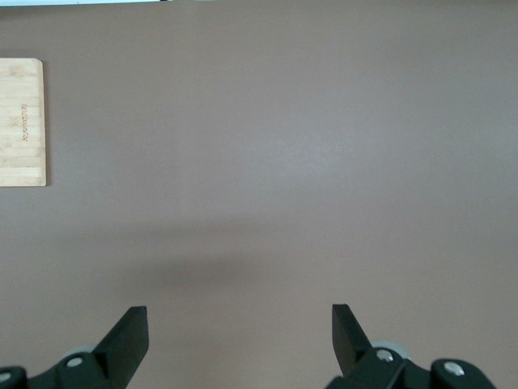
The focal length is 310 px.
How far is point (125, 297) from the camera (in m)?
0.62
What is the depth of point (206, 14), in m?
0.59
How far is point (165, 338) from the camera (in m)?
0.62
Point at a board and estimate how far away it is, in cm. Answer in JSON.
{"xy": [22, 113], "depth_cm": 58.3}
